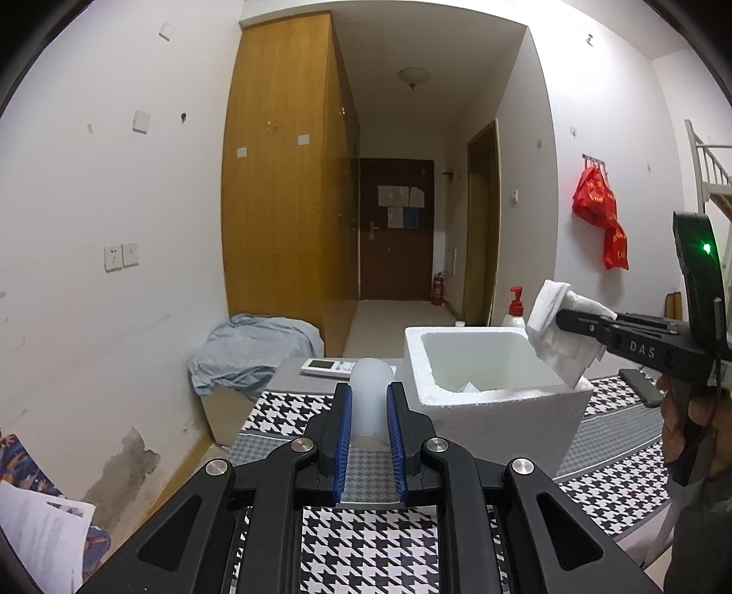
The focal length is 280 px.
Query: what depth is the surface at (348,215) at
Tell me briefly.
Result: Roughly 256.2 centimetres.
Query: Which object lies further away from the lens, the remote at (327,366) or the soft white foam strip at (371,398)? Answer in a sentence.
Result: My answer is the remote.
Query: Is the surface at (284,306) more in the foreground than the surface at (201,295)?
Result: no
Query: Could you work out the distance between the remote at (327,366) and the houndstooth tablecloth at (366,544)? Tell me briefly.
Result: Around 38.5 centimetres.
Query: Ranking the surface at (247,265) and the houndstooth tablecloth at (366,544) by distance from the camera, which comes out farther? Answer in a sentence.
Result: That's the surface at (247,265).
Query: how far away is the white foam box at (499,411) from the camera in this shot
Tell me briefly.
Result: Approximately 20.1 centimetres.
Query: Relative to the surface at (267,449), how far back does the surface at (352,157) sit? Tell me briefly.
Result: 234.0 centimetres behind.
